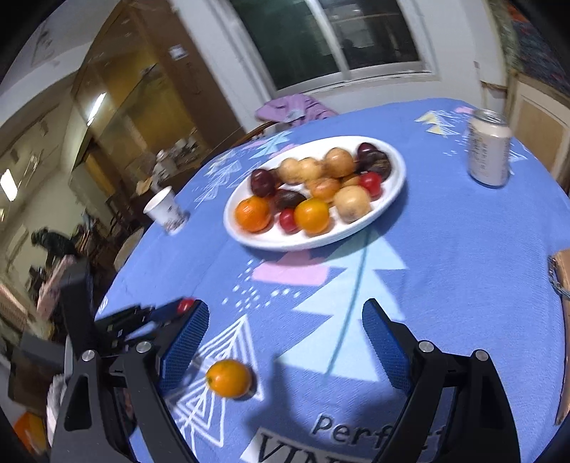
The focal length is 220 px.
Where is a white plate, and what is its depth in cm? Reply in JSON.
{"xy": [276, 232], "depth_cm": 27.6}
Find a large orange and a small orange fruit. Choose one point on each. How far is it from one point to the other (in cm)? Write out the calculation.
Large orange: pixel (311, 214), depth ≈ 22.6 cm
Small orange fruit: pixel (228, 376), depth ≈ 14.4 cm
Gap across the image ≈ 15.2 cm
Depth gap = 22.6 - 14.4 = 8.2 cm
Straight-line distance = √(gap across the image² + depth gap²) = √(15.2² + 8.2²) = 17.3 cm
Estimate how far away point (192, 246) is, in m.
0.361
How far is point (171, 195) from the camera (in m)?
0.402
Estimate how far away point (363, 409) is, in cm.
11.5
